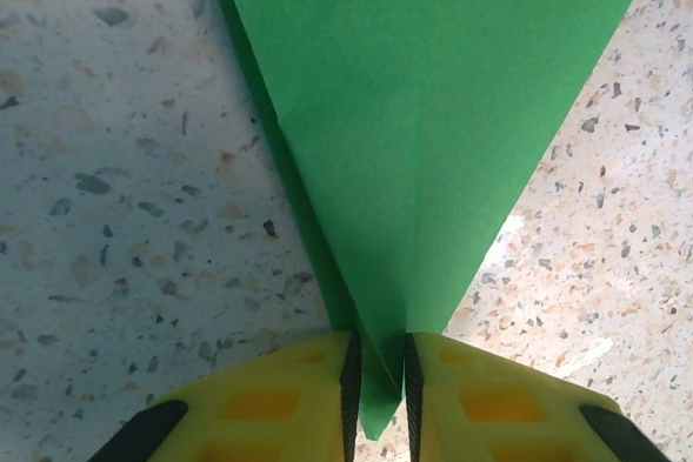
- Lining up with the green sheet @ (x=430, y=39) — what's the left/right and up/down move for the gripper, in centimetres?
= 0.8 right, 5.9 up
- How much reach is still needed along the approach axis to get level with the green sheet, in centimetres?
= 2.0
